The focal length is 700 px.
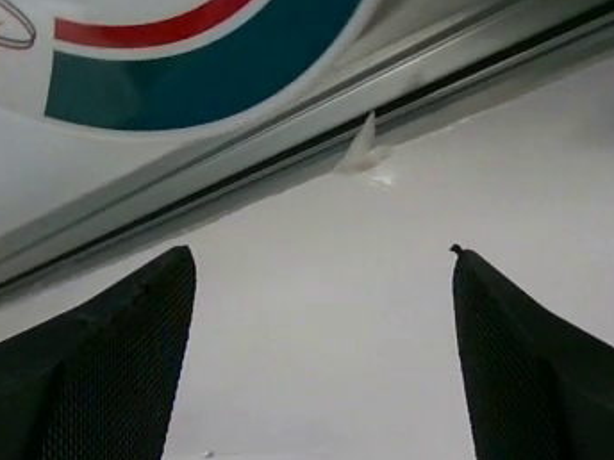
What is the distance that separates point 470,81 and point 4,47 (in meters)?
0.137

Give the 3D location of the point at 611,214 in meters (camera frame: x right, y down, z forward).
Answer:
(0.082, -0.004, 0.184)

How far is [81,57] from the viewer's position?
0.201 m

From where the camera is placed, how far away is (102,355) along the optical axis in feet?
0.327

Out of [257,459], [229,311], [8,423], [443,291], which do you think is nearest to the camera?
[8,423]

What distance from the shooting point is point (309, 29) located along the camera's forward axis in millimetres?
158

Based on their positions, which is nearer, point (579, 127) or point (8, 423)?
point (8, 423)

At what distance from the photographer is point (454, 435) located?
1.001 feet

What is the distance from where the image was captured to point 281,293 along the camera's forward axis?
0.266 metres

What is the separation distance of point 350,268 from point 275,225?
29 millimetres

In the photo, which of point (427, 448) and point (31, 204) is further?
point (427, 448)

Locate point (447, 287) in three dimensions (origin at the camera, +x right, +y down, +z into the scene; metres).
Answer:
(0.046, 0.019, 0.231)

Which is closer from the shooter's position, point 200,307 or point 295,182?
point 295,182

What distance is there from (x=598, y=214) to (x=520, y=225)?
2.2cm

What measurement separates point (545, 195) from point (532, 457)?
0.113 meters

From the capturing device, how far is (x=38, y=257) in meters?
0.324

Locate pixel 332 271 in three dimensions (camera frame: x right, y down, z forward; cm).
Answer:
(0.9, 1.4, 24.5)

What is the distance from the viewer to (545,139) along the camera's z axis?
0.565ft

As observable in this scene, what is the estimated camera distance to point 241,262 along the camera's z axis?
26.0cm

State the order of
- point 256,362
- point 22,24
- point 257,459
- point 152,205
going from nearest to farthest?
point 22,24 → point 152,205 → point 256,362 → point 257,459

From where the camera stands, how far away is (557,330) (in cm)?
9.9

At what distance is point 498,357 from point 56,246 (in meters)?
0.247

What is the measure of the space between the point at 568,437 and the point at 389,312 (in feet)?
0.594
